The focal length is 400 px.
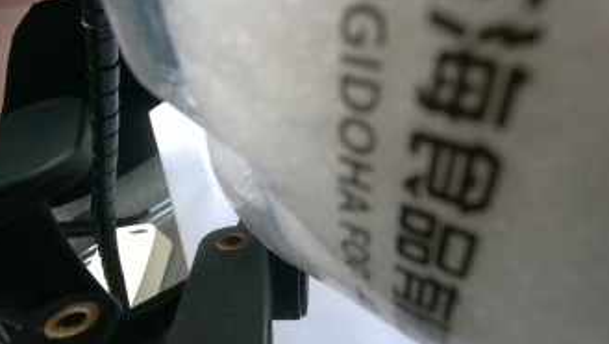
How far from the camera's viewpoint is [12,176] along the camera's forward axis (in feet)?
0.78

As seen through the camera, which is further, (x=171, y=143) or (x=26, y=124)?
(x=171, y=143)

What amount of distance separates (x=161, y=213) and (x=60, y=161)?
108.9 centimetres

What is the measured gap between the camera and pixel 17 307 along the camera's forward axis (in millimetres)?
330

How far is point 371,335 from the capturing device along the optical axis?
0.648ft

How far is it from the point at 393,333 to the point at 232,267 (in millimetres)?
136

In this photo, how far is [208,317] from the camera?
7.2 centimetres

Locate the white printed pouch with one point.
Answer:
(498, 121)

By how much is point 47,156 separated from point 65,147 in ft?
0.04

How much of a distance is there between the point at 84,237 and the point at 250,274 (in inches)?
56.27

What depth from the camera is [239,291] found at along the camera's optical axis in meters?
0.08

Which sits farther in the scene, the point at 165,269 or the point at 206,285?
the point at 165,269

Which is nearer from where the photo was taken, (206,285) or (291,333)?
(206,285)

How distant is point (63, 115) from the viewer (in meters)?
0.28

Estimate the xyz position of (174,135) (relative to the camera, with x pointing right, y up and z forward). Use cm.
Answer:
(-11.2, 3.2, 35.9)

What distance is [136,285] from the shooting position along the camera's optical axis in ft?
3.58

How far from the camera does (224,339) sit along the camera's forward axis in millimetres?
67

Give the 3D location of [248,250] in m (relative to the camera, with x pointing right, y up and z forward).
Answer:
(-0.012, -0.017, 0.091)
